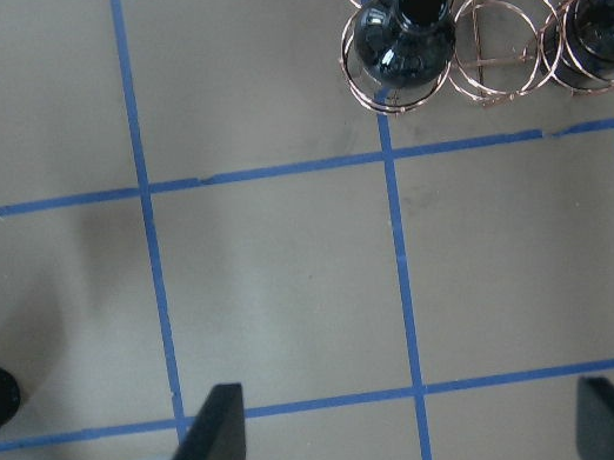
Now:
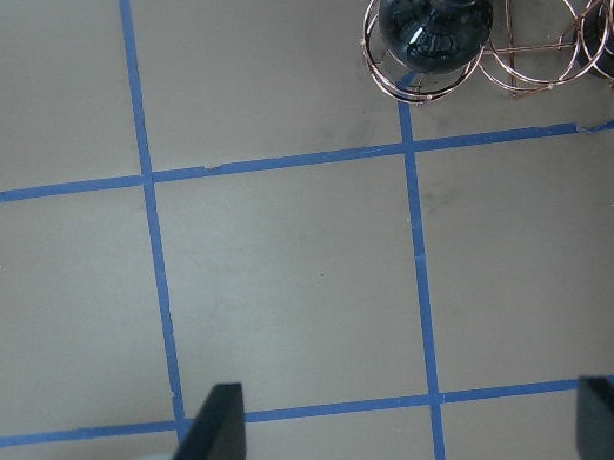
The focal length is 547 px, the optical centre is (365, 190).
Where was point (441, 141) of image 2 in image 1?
[418, 149]
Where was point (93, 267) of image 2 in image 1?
[94, 275]
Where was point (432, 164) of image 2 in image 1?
[410, 170]
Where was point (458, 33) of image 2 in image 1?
[424, 53]
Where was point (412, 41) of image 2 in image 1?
[383, 61]
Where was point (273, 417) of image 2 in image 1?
[267, 412]
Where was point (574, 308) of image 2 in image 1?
[545, 301]
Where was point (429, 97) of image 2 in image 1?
[403, 109]
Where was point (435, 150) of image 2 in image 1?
[413, 157]
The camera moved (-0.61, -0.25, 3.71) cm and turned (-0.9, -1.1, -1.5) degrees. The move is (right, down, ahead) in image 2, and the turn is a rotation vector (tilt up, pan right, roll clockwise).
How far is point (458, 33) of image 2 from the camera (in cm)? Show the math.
Same point in image 1: (424, 53)
Lens distortion: small
Corrected for the turn = (424, 53) rotated by (0.9, 1.1, 1.5) degrees = (439, 45)
Shift in x = 439 − 458 = -19 px
Pixels from centre = 439 − 365 = 74 px
Depth = (focal length × move right − pixels from centre × move ahead) ÷ shift = (547 × (-0.61) − 74 × 3.71) ÷ (-19) = (-333.67 − 274.54) ÷ (-19) = -608.21 ÷ (-19) = 32.0 cm
